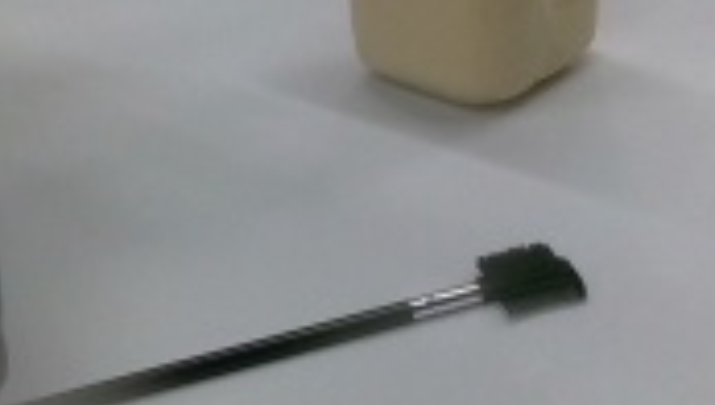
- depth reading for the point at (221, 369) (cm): 24
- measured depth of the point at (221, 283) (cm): 28
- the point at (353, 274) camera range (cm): 27
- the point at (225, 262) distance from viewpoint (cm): 29
